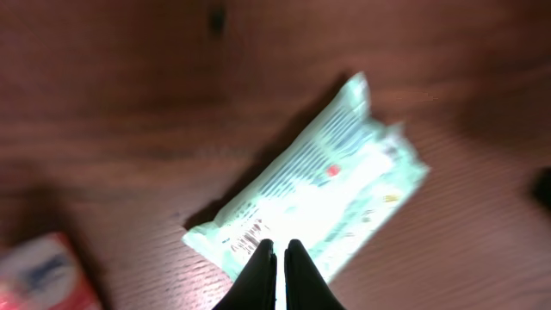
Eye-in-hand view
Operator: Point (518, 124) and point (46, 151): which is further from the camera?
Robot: Point (518, 124)
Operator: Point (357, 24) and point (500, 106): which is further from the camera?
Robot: Point (500, 106)
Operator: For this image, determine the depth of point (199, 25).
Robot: ~151mm
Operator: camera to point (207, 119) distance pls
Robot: ~157mm
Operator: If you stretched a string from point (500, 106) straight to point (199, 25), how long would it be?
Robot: ~220mm
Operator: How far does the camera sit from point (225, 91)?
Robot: ~158mm
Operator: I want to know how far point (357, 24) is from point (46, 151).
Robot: ~187mm
